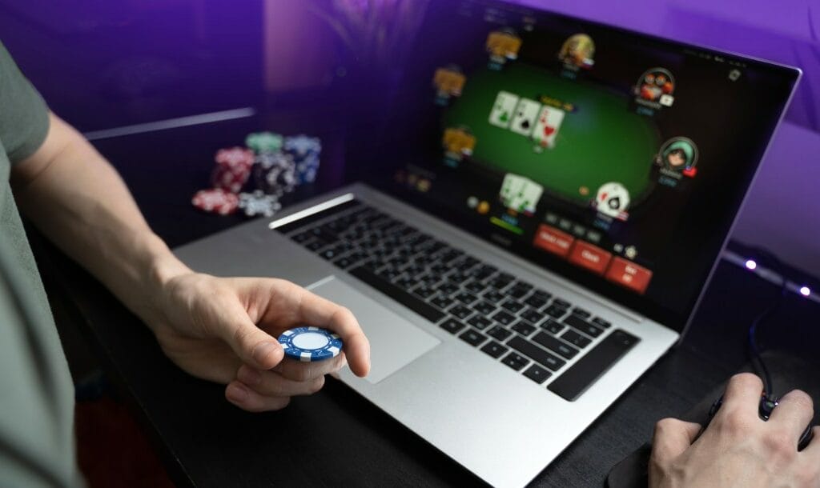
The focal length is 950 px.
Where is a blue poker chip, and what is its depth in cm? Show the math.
Position in the image: (310, 344)
Opposite edges: (279, 342), (341, 346)
Span in the image = √((341 - 279)² + (346 - 342)²) = 62 px
True span ≈ 3.8 cm
Distance from the camera = focal length · true span / span in the image = 950 · 3.8 / 62 = 58.2 cm
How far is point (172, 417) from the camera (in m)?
0.602
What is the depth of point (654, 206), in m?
0.707
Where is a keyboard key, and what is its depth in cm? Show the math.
Position in the image: (398, 294)
Opposite edges: (351, 270), (441, 318)
Span in the image = √((441 - 351)² + (318 - 270)²) = 102 px
True span ≈ 7.8 cm
Distance from the camera = focal length · true span / span in the image = 950 · 7.8 / 102 = 72.6 cm
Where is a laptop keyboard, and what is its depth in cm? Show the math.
Position in the image: (468, 297)
Opposite edges: (283, 225), (608, 368)
Span in the image = √((608 - 283)² + (368 - 225)²) = 355 px
True span ≈ 27.1 cm
Distance from the camera = focal length · true span / span in the image = 950 · 27.1 / 355 = 72.5 cm
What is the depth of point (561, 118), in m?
0.756
